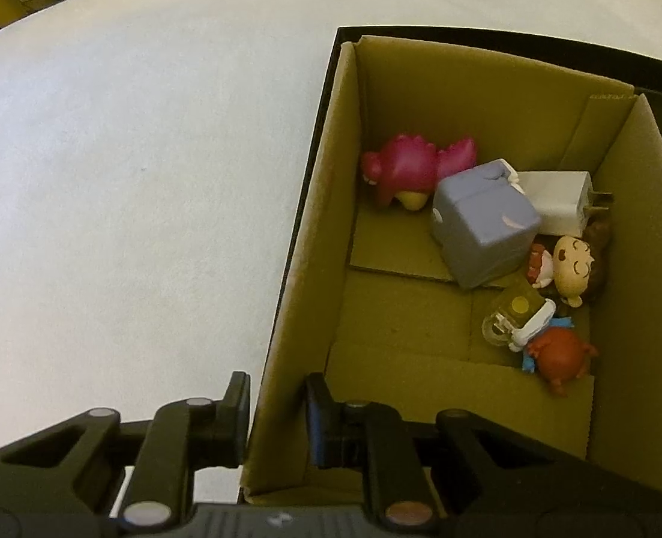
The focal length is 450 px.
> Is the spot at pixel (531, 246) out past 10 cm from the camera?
Yes
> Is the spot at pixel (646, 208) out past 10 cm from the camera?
Yes
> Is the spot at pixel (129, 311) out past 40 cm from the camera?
No
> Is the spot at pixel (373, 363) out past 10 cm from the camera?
Yes
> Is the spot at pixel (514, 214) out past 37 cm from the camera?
No
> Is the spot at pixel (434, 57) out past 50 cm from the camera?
No
